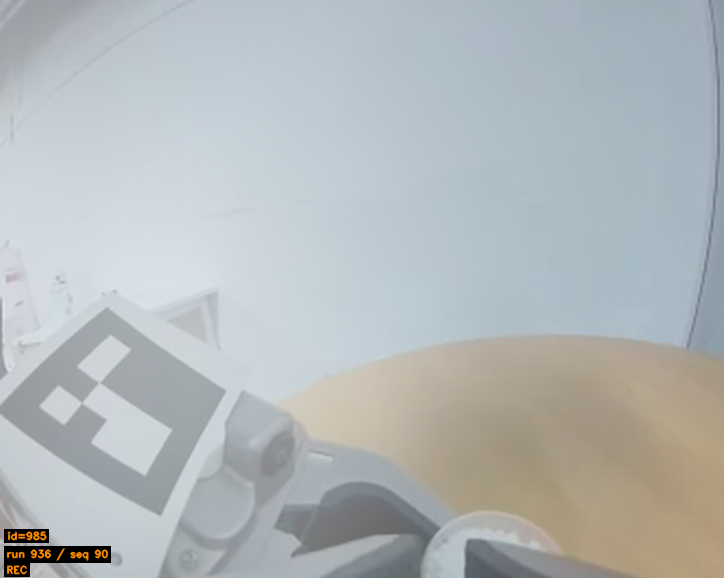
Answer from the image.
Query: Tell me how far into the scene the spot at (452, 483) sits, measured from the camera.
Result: 21.6 cm
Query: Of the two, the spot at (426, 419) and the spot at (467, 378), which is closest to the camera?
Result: the spot at (426, 419)
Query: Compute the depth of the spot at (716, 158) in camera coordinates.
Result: 63.6 cm
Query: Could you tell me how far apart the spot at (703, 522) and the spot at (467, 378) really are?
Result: 29.4 cm
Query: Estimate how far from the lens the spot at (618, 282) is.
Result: 90.7 cm
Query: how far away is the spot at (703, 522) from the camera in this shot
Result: 11.3 cm
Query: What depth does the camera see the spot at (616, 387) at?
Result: 31.3 cm
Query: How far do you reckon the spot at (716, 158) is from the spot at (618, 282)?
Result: 51.9 cm
